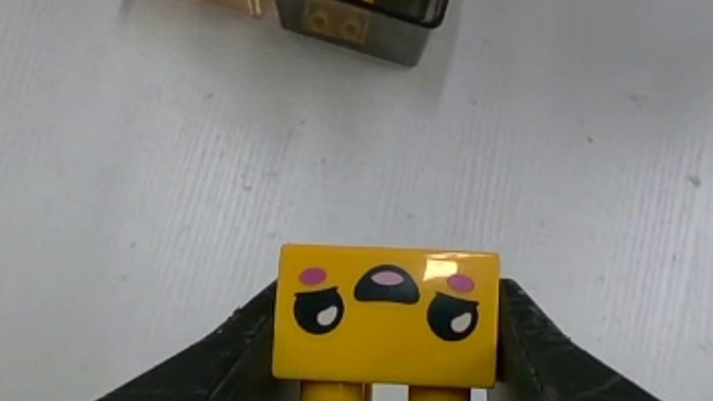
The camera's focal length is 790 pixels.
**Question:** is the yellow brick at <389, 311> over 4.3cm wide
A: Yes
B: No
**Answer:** B: No

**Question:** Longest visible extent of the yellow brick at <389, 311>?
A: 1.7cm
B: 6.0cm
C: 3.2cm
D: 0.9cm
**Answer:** C: 3.2cm

